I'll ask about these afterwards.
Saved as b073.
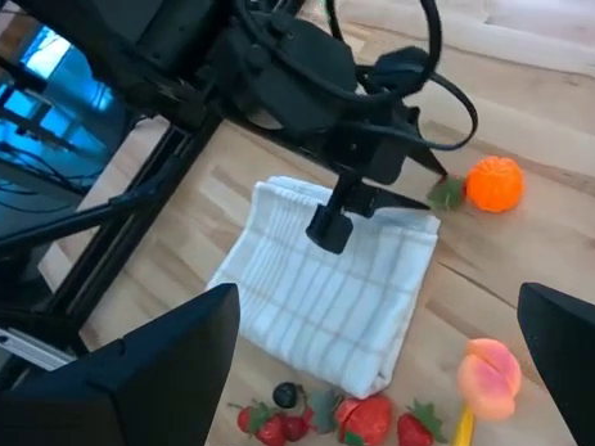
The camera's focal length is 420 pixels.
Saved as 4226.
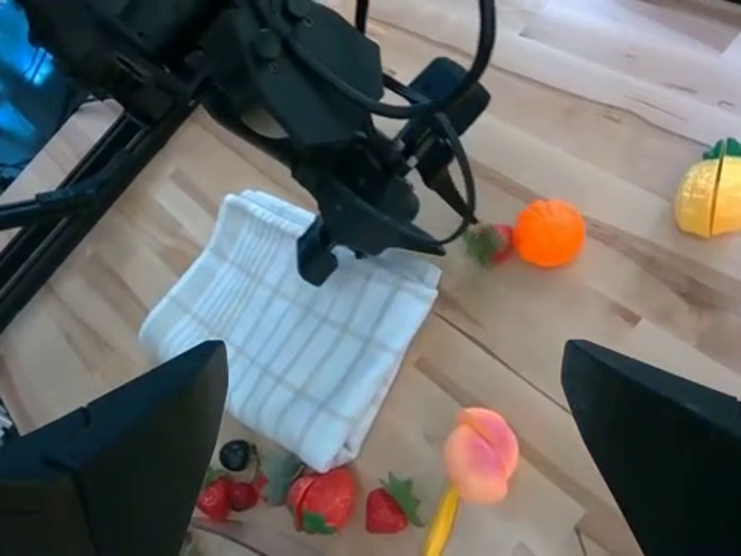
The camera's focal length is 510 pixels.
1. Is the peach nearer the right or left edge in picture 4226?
right
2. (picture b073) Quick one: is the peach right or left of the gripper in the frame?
right
